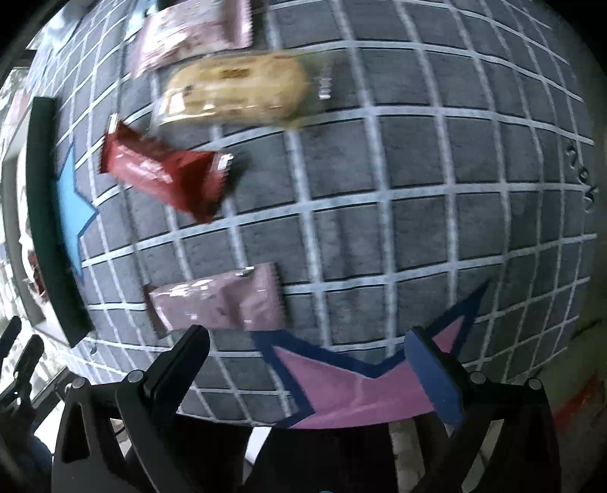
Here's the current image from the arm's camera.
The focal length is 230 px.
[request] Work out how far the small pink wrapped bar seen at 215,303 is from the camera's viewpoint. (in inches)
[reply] approx. 8.3 in
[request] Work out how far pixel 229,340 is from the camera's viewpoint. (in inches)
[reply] approx. 8.7 in
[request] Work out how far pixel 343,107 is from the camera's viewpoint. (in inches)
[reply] approx. 6.1 in
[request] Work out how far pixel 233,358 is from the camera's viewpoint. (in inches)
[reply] approx. 9.0 in
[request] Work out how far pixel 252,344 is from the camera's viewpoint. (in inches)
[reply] approx. 8.7 in
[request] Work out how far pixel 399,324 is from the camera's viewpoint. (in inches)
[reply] approx. 7.9 in
